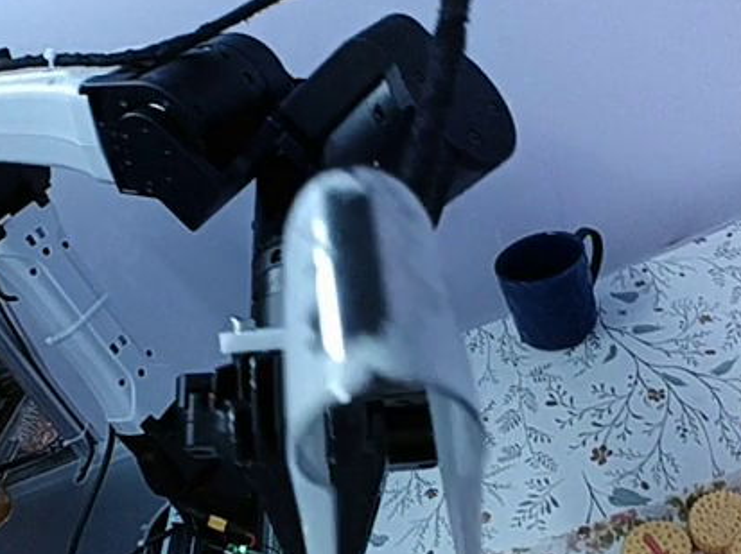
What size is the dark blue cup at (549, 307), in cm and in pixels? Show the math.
Real span ≈ 11.4 cm
Endpoints: (549, 232), (549, 348)
Span in pixels = 348 - 232 = 116 px
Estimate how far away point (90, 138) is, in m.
0.258
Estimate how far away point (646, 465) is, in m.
0.416
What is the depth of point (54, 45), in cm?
53.1
